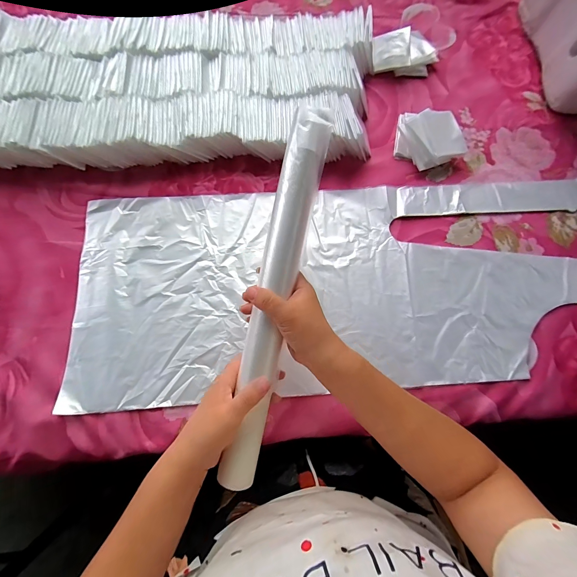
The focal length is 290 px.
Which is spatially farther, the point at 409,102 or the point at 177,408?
the point at 409,102

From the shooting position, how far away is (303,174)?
304 mm

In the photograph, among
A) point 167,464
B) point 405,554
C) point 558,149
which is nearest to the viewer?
point 405,554

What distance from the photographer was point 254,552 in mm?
219

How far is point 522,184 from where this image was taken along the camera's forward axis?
0.469 m

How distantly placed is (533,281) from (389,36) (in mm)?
488

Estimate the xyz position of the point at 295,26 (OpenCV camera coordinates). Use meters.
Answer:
(0.012, -0.448, 0.490)

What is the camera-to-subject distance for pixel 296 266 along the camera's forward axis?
1.029 ft

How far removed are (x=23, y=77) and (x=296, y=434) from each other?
2.200ft

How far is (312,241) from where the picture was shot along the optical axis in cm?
43.9

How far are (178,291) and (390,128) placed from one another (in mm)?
446

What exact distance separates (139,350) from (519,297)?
1.816 feet

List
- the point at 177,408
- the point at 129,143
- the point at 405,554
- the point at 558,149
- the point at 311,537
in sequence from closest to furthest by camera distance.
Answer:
the point at 405,554
the point at 311,537
the point at 177,408
the point at 129,143
the point at 558,149

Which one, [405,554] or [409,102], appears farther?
[409,102]

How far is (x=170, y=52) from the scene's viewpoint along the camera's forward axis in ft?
1.532

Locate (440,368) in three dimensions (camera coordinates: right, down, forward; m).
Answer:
(0.210, 0.110, 0.394)

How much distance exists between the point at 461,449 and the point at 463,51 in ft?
2.250

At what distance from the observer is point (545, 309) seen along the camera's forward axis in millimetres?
418

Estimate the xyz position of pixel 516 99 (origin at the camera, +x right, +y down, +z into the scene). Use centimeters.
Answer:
(41.0, -33.8, 51.3)

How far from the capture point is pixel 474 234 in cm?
44.9

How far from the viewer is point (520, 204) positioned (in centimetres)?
45.9

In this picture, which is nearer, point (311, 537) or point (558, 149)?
point (311, 537)

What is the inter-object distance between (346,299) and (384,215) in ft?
0.492
